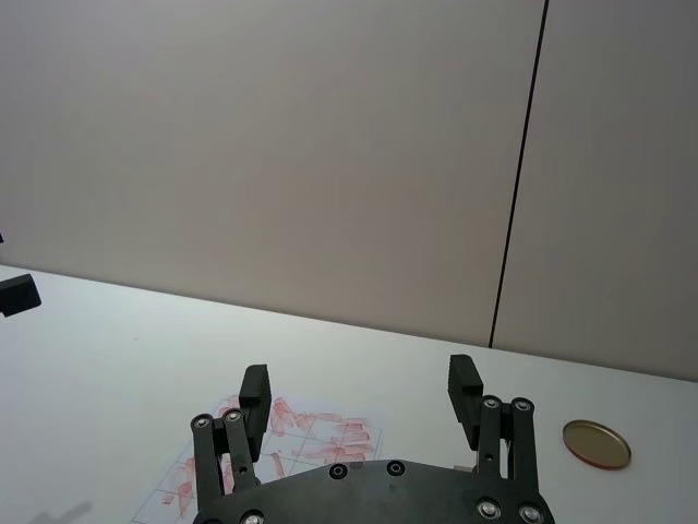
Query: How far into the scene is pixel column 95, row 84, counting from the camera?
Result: 25.6 in from the camera.
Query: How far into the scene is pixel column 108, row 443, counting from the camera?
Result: 18.1 in from the camera.
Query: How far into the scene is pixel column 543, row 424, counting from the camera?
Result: 19.6 in from the camera.
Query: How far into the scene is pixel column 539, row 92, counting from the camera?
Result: 19.5 in from the camera.
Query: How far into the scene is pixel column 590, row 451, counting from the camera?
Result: 18.1 in from the camera.
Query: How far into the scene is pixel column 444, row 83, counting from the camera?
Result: 20.5 in from the camera.
